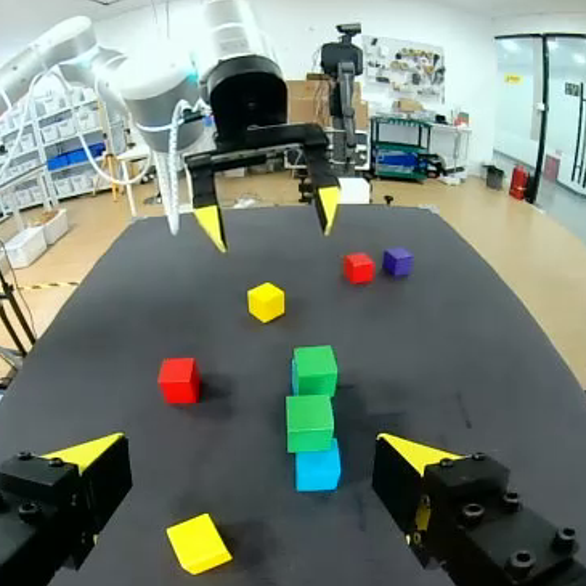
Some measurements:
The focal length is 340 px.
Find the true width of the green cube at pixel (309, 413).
Around 2.9 centimeters.
